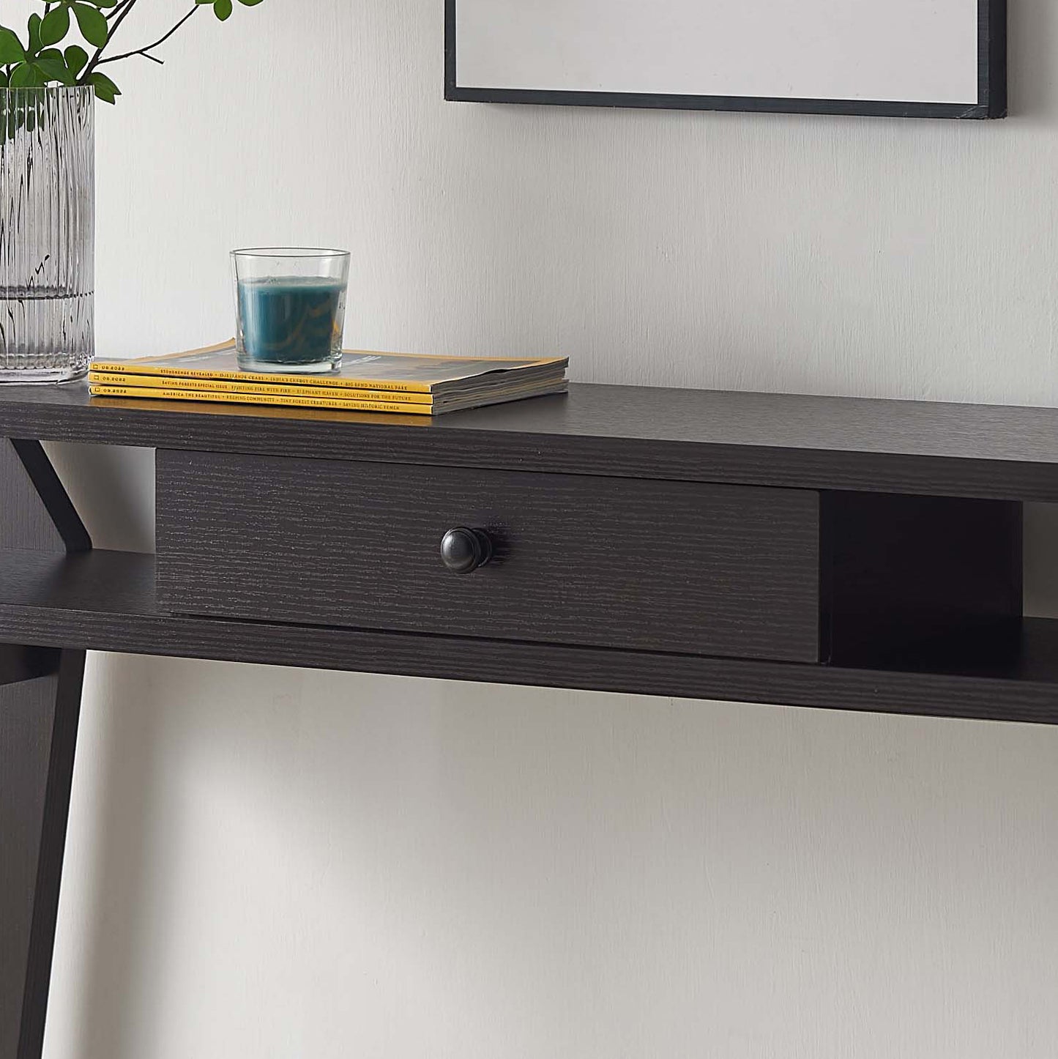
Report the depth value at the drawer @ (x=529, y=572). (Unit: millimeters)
1583 mm, roughly.
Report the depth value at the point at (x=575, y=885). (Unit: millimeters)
1915 mm, roughly.
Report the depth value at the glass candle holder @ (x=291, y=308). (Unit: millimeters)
1680 mm, roughly.
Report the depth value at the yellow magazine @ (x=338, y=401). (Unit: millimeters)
1644 mm, roughly.
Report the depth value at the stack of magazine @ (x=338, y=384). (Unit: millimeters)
1643 mm, roughly.
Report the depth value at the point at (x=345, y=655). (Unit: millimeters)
1623 mm, roughly.
